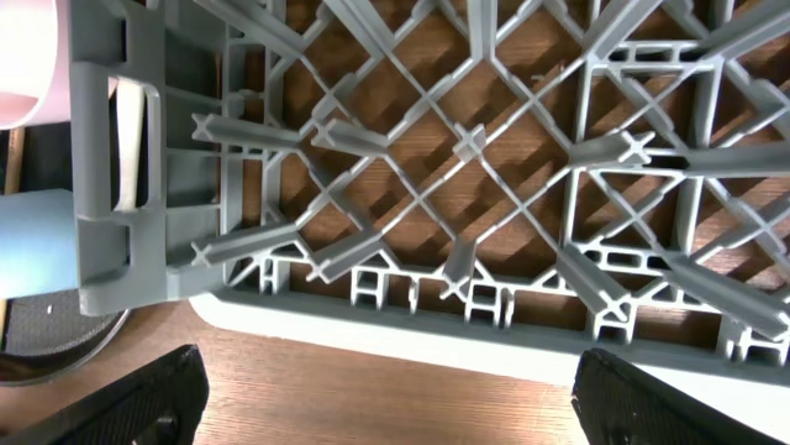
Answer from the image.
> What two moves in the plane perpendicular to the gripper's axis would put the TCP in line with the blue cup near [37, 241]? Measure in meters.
0.230 m left; 0.048 m down
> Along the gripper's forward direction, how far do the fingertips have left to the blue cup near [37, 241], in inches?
Approx. 6.1 in
